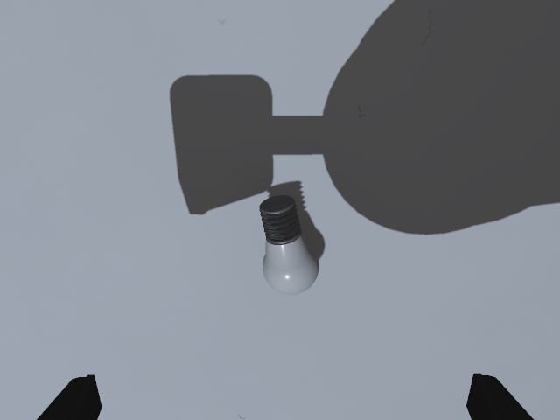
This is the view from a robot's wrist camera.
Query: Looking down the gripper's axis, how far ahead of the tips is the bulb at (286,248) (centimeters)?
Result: roughly 5.5 centimeters
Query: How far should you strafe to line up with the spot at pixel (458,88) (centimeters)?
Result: right by 5.3 centimeters
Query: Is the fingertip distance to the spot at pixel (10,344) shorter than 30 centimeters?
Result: yes
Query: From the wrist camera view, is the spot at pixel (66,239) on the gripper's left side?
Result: yes
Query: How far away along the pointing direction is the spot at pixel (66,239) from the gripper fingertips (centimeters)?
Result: roughly 7.0 centimeters
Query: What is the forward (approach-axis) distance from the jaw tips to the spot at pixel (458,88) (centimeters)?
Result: roughly 7.1 centimeters
